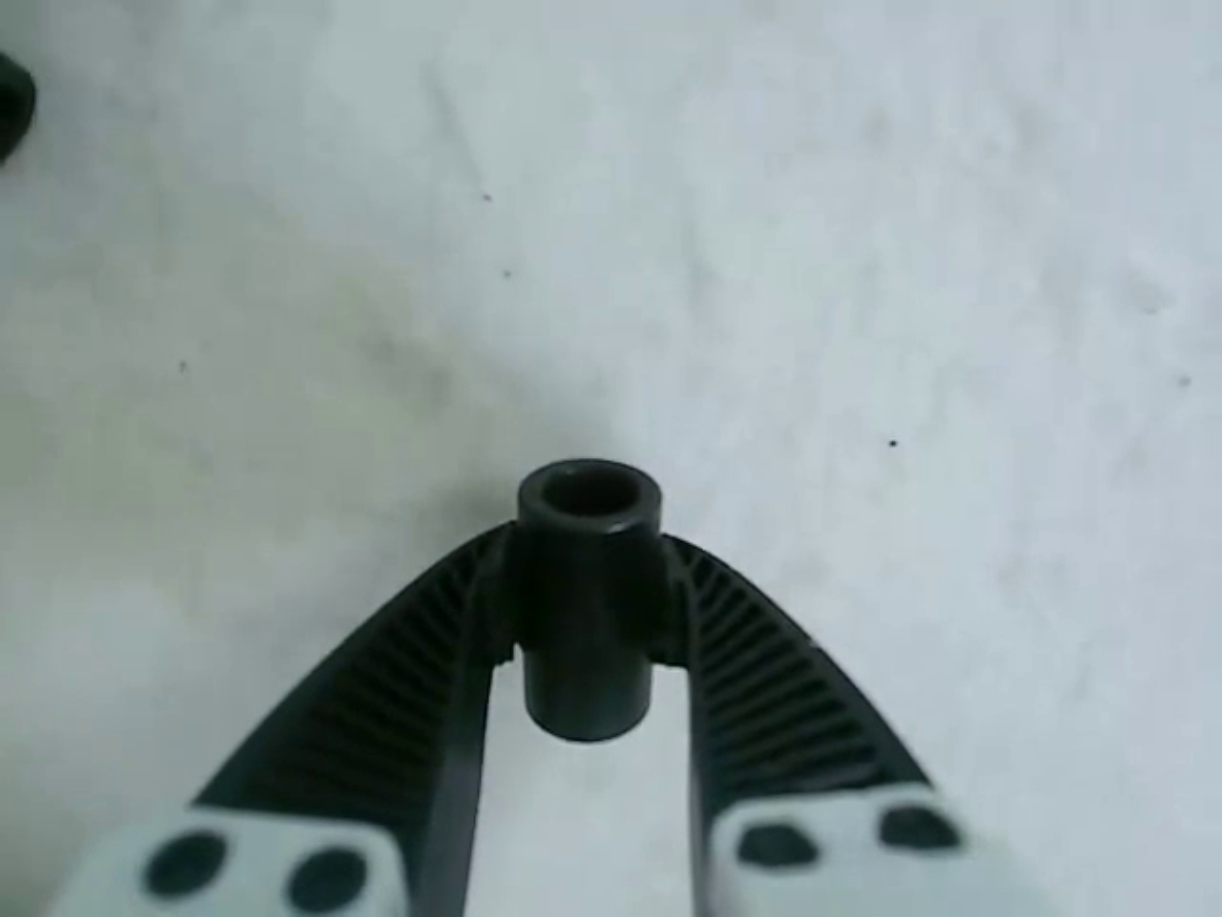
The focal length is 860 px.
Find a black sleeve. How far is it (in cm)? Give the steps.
Position in the image: (589, 593)
Endpoints: (576, 459), (602, 740)
Apparent span = √((602 - 576)² + (740 - 459)²) = 282 px
Real span ≈ 4.2 cm
Depth = focal length × real span / apparent span = 860 × 4.2 / 282 = 12.8 cm
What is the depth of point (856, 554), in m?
0.154
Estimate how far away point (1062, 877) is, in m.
0.175
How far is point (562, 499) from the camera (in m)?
0.128
